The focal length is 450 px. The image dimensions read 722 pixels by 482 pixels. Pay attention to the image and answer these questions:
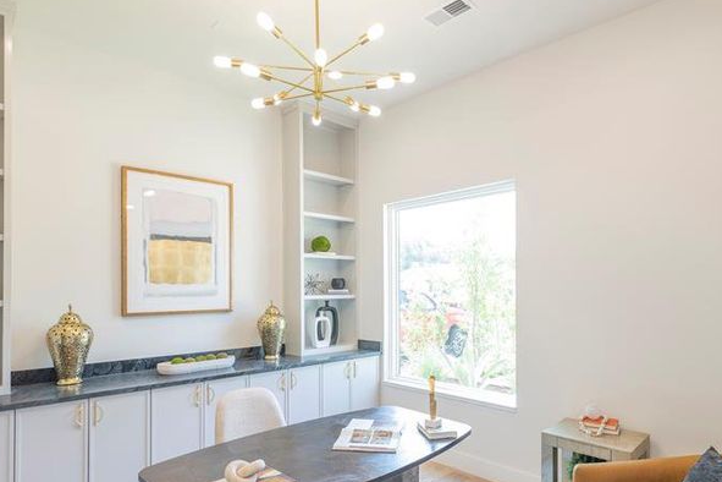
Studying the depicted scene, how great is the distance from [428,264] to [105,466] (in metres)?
2.76

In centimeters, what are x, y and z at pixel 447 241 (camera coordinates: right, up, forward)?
(77, -3, 384)

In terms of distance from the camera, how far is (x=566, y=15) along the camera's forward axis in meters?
2.79

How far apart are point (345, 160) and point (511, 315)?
2.30 m

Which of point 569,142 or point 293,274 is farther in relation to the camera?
point 293,274

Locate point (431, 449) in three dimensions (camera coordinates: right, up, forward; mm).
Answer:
(335, -978, 1971)

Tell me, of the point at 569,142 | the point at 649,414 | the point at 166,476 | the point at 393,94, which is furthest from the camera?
the point at 393,94

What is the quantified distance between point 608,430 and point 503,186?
1.80 metres

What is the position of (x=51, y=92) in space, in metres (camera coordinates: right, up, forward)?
(-2.00, 0.94, 3.14)

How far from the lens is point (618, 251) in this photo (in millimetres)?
2640

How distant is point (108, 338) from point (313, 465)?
83.7 inches

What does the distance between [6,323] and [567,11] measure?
373 centimetres

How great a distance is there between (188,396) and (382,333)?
70.2 inches

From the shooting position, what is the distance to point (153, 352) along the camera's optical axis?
3384 millimetres

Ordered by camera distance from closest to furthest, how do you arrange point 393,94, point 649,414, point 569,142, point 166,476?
point 166,476
point 649,414
point 569,142
point 393,94

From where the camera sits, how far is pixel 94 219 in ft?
10.6

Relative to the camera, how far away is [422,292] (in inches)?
157

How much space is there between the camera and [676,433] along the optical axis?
7.54ft

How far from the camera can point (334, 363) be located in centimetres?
380

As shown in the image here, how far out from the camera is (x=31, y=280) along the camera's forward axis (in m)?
2.95

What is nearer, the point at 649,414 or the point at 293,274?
the point at 649,414

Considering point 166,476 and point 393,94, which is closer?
point 166,476

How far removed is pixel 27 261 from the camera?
116 inches
